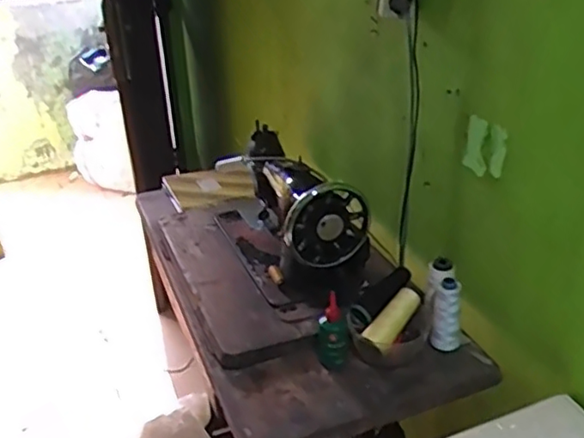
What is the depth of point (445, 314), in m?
0.908
